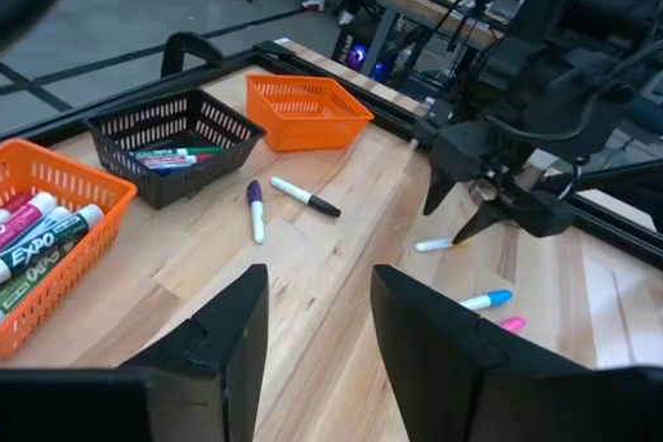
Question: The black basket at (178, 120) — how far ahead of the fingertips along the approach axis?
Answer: I'd say 15.9 inches.

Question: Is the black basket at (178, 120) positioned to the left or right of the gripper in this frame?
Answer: Easy: left.

